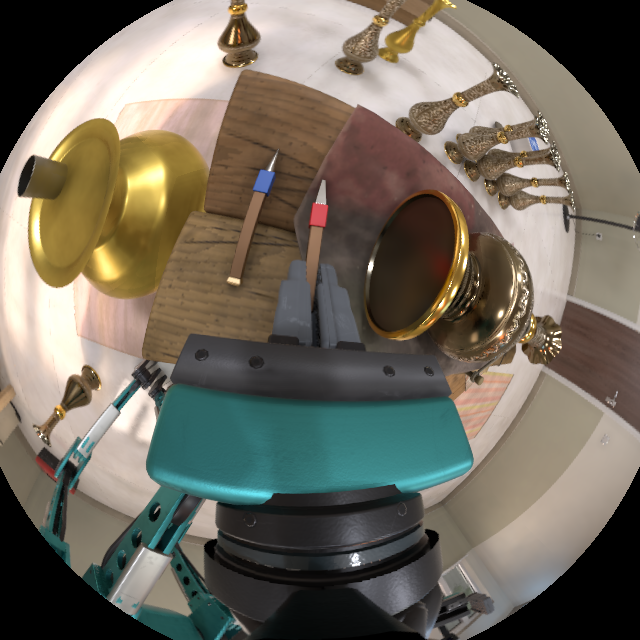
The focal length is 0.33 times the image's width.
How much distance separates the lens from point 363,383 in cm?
6.2

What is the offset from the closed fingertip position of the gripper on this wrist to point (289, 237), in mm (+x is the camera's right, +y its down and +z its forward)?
(-20, -44, 28)

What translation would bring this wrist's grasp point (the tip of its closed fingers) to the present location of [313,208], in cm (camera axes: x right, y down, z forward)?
(0.3, -5.1, -1.2)

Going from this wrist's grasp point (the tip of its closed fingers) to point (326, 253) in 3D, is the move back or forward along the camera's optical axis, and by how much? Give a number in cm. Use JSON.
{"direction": "forward", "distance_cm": 3.3}

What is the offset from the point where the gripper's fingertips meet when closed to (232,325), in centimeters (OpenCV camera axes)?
(-5.9, 3.4, 0.0)

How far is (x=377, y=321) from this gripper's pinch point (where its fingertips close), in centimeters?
5.8

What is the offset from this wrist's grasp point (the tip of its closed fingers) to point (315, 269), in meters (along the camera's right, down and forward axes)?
(0.004, -0.006, -0.004)

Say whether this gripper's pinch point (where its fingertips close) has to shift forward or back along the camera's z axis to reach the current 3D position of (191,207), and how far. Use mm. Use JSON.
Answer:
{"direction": "forward", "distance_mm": 105}

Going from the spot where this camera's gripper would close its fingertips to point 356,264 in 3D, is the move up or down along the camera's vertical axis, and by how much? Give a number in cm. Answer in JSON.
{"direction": "up", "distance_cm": 2.2}

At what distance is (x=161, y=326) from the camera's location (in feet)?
0.439

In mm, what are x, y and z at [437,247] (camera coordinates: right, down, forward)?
(65, -40, 99)

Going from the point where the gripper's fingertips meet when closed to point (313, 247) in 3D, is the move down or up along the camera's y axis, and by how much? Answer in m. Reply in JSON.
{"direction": "up", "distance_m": 0.022}

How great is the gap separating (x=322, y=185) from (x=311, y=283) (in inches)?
3.06

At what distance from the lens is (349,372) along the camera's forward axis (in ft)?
0.212

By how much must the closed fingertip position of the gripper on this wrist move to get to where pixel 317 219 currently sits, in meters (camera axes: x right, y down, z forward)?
(0.006, -0.042, -0.011)

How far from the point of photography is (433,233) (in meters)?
0.104

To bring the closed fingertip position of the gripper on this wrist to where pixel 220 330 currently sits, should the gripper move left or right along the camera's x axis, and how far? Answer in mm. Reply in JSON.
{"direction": "left", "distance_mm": 67}

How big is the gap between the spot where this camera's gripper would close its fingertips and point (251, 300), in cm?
4.9
